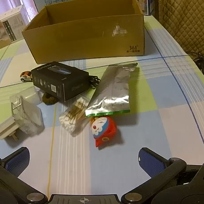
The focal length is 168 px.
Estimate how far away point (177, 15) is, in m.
0.64
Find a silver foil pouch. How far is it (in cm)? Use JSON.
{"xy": [112, 90], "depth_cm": 30.1}
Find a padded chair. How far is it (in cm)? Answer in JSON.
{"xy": [187, 12], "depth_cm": 62.5}
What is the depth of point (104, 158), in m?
0.28
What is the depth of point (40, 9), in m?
0.58
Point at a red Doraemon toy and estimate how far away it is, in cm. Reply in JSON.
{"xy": [103, 130], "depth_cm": 27.2}
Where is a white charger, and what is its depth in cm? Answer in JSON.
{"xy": [6, 129], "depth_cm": 30.9}
